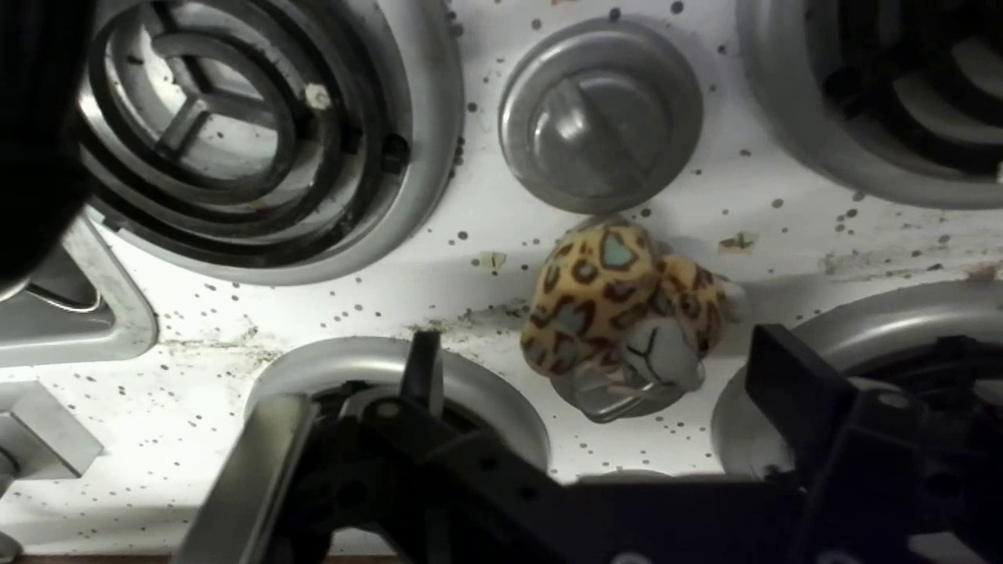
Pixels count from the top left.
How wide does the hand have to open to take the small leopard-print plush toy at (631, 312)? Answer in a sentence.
The true width of the small leopard-print plush toy at (631, 312) is 5.2 centimetres.
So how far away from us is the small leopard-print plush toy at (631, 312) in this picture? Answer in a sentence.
Looking through the camera, the small leopard-print plush toy at (631, 312) is about 16.2 centimetres away.
